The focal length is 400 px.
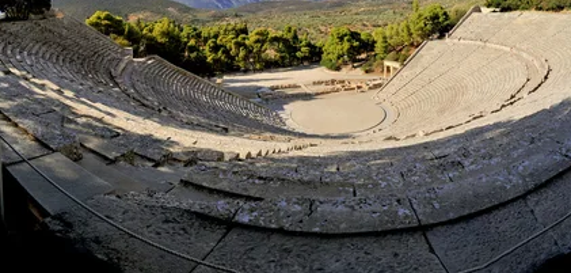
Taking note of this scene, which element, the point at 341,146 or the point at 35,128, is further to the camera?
the point at 341,146

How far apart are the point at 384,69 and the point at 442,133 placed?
101 ft

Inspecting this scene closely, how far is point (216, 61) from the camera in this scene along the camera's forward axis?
144 ft

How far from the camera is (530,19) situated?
31125 mm

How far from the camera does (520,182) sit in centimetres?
342

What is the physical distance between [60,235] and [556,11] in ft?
136

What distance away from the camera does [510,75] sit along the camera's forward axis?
21299 mm

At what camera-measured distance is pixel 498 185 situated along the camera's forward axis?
11.1 ft

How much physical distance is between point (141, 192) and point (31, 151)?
1.95 meters

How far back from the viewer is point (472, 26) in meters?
35.7

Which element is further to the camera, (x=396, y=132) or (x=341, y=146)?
(x=396, y=132)

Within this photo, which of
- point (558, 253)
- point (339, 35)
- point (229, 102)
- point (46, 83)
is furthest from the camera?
point (339, 35)

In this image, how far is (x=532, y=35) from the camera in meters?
27.5

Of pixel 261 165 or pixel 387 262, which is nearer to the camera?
pixel 387 262

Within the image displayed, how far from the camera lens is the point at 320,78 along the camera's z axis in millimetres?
39602

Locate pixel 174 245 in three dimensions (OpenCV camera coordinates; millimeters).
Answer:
(-761, 750, 2856)

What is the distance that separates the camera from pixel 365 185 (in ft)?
14.8

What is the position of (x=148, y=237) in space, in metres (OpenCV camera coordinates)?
(-0.95, 0.70, 2.90)

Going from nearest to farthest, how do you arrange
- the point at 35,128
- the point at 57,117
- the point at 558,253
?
the point at 558,253, the point at 35,128, the point at 57,117

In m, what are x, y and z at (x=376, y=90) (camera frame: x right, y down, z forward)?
(7.56, -3.82, 33.04)

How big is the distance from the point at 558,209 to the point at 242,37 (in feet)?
145

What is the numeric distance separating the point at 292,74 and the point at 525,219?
41339mm

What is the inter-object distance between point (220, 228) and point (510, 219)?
2.24 m
